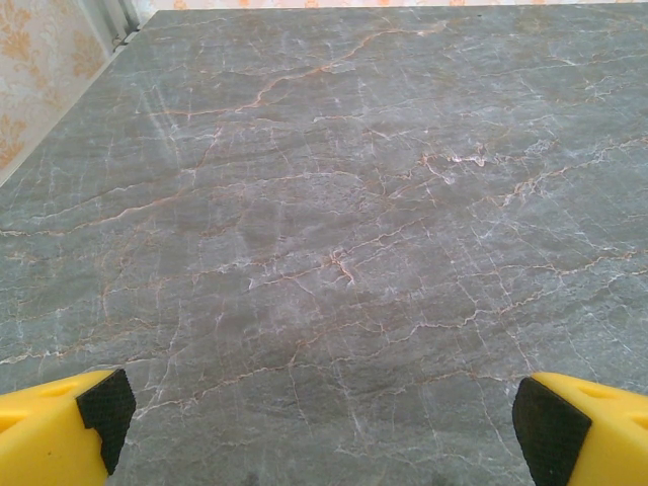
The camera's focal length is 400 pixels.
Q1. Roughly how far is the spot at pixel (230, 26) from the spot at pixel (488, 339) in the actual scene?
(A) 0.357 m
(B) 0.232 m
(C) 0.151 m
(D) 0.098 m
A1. A

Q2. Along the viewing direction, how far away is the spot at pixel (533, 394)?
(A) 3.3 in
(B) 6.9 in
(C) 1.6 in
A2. A

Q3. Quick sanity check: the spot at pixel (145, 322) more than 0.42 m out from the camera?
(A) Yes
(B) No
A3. B

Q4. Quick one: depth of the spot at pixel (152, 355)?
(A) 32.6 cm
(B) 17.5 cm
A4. B

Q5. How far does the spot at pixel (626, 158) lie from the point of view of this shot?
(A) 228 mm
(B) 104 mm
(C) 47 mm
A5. A

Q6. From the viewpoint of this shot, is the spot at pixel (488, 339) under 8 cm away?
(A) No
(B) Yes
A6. A

